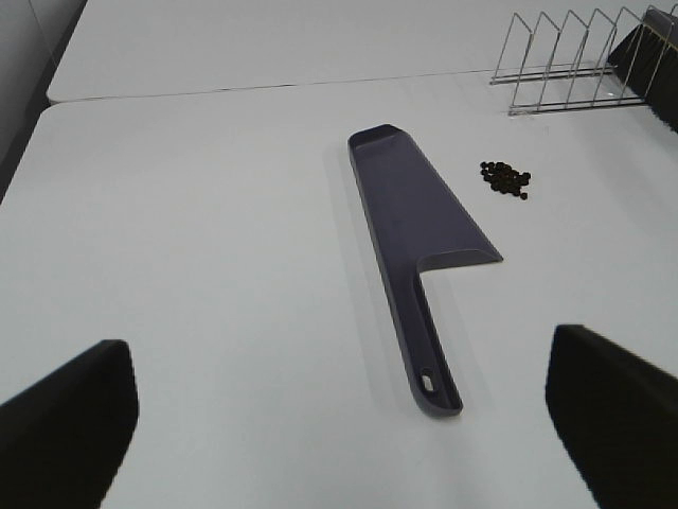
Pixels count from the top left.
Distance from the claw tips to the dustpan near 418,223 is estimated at 38.4 cm.
